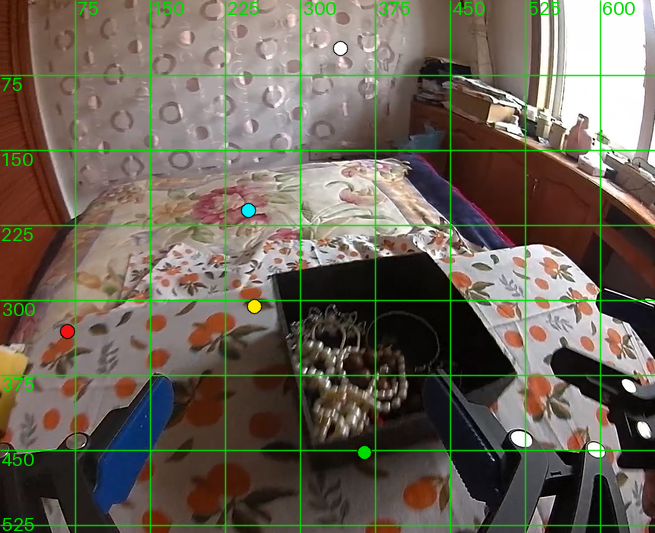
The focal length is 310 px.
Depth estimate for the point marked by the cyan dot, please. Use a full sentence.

From where the picture was taken, the point marked by the cyan dot is about 987 mm away.

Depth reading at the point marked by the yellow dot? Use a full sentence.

Seen from the camera, the point marked by the yellow dot lies at a depth of 274 mm.

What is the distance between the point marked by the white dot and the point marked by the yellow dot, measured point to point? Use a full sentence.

The actual distance between the point marked by the white dot and the point marked by the yellow dot is close to 1961 mm.

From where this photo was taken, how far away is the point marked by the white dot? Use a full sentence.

The estimated depth of the point marked by the white dot from the camera is 1620 mm.

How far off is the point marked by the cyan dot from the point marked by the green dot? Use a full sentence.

Taking depth into account, the point marked by the green dot and the point marked by the cyan dot are 926 mm apart.

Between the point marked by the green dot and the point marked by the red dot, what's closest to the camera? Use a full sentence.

Comparing the point marked by the green dot and the point marked by the red dot, the smaller distance from the camera belongs to the point marked by the green dot.

